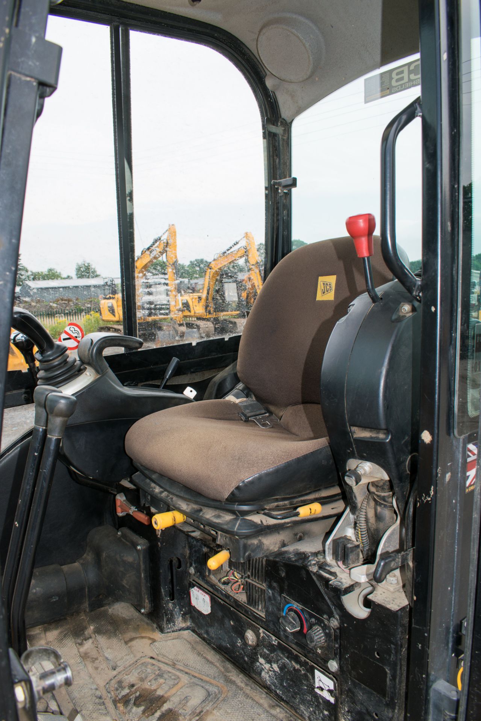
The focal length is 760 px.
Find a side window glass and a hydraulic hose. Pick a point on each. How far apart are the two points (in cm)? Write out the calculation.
Side window glass: at (72, 192), depth ≈ 197.3 cm
Hydraulic hose: at (363, 525), depth ≈ 141.7 cm
Gap across the image ≈ 99.6 cm
Depth gap = 197.3 − 141.7 = 55.6 cm
Distance = √(gap across the image² + depth gap²) = √(99.6² + 55.6²) = 114.1 cm
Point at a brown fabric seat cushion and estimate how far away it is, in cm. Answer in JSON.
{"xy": [225, 445], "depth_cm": 152.6}
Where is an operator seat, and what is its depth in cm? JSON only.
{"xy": [273, 384], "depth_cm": 199.7}
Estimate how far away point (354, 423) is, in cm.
134.9
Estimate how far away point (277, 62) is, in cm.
207.1
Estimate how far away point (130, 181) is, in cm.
205.6
